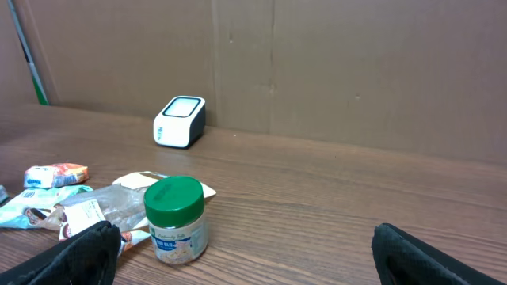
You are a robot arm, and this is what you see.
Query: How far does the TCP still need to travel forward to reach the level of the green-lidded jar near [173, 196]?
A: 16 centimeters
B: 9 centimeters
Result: A: 16 centimeters
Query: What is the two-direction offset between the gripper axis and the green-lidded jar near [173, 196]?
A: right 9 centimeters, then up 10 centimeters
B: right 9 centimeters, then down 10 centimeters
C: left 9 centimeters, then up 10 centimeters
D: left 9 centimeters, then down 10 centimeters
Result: D: left 9 centimeters, then down 10 centimeters
